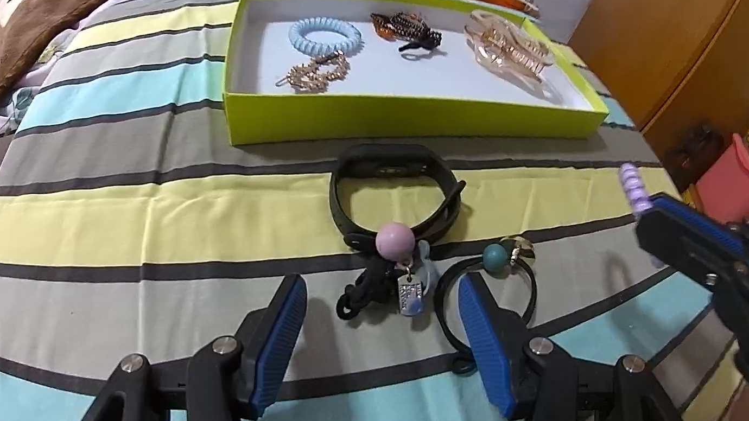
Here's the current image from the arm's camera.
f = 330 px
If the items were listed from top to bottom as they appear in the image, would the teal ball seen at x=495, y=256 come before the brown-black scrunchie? no
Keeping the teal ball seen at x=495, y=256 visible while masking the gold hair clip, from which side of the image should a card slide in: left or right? left
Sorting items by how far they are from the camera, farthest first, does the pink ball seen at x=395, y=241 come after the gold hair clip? yes
